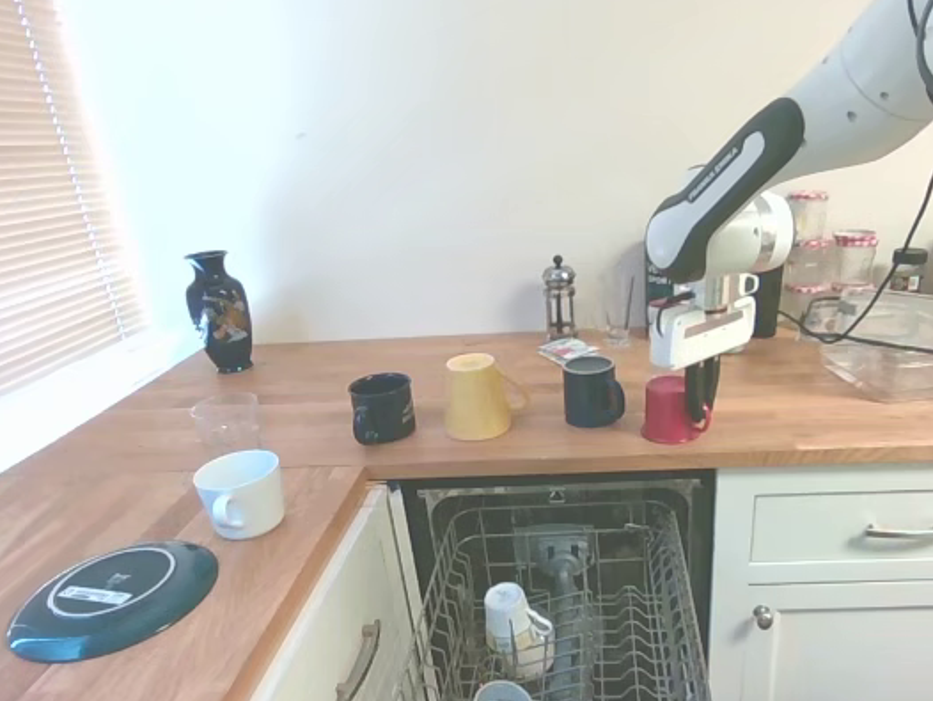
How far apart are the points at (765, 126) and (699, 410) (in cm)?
44.2
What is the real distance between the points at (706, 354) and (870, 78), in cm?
43.4
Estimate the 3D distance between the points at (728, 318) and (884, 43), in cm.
45.5
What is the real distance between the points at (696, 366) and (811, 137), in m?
0.385
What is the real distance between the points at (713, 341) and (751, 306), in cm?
8.9
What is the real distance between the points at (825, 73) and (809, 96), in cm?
2.1
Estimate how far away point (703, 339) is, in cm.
95.5
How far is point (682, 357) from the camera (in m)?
0.932
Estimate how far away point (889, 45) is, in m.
0.561
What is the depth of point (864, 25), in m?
0.580
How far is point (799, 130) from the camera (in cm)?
64.0
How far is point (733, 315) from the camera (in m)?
0.995
